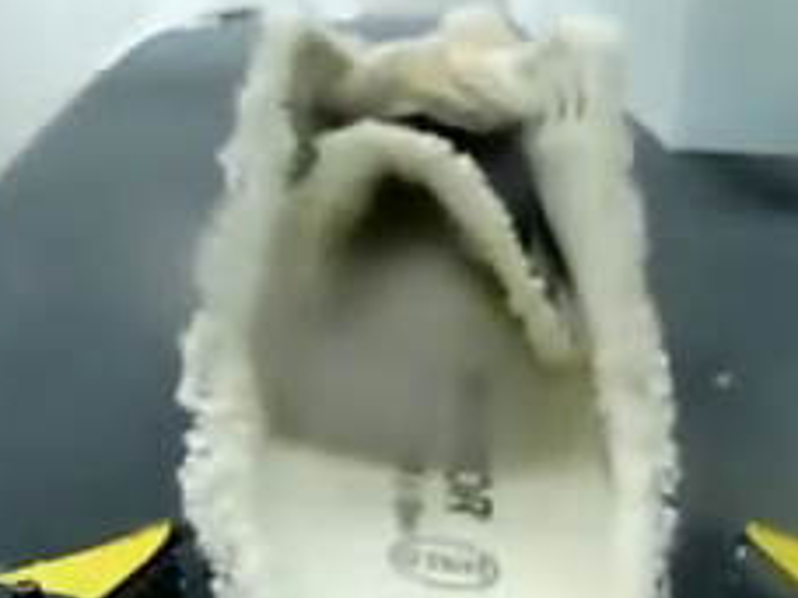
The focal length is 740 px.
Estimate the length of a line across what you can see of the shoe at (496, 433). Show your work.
Real span ≈ 7.5 cm
Edge pixels: (185, 444), (675, 428)
Apparent span = √((675 - 185)² + (444 - 428)²) = 490 px
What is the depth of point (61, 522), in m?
0.148
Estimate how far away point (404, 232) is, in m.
0.159
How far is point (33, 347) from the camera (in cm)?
20.6
